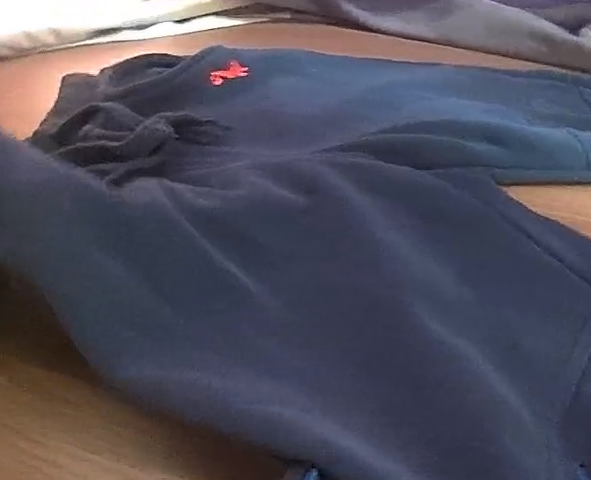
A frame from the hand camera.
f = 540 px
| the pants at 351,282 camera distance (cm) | 16.7 |
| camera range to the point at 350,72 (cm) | 32.8 |
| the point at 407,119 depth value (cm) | 26.1 |
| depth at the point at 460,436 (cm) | 12.6 |
